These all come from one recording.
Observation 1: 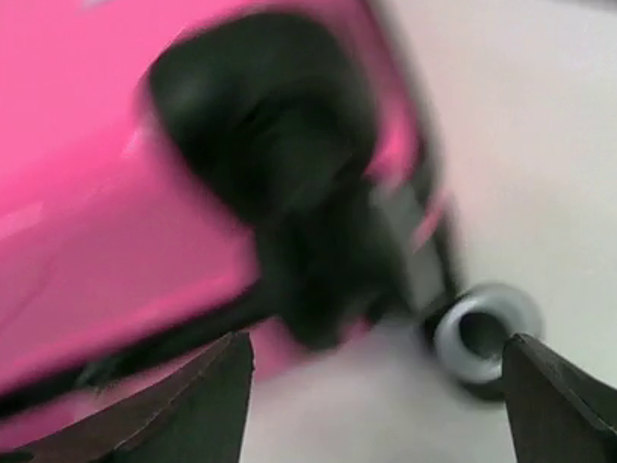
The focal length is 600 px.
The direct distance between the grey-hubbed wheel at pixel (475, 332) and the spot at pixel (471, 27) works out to 0.269 m.
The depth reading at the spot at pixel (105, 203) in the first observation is 0.215 m.
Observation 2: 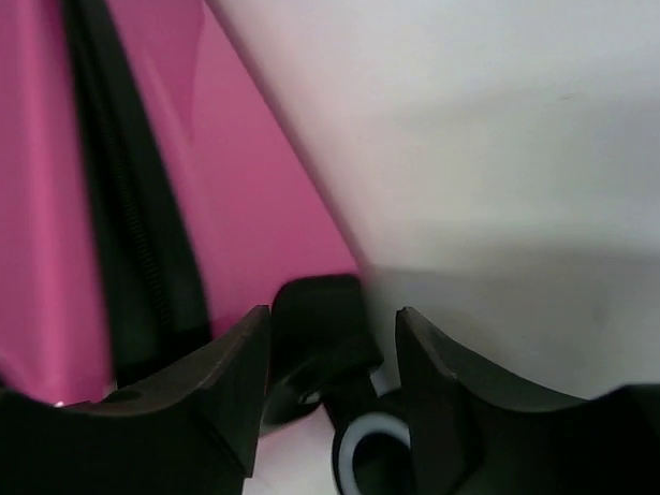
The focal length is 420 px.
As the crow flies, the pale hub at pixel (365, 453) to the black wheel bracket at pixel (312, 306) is 0.062 m.
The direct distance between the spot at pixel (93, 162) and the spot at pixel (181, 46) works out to 0.078 m.
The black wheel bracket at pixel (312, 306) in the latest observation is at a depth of 0.179 m.
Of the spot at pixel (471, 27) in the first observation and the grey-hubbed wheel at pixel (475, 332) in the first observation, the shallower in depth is the grey-hubbed wheel at pixel (475, 332) in the first observation.
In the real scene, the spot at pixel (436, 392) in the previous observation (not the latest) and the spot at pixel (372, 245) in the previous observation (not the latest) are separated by 0.146 m, point to point.
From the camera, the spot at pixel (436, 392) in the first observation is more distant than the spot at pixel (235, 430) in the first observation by 0.197 m.
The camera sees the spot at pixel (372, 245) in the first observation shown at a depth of 0.222 m.
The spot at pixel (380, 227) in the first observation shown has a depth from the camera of 0.221 m.
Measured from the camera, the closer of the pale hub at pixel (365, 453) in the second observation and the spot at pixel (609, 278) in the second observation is the spot at pixel (609, 278) in the second observation.
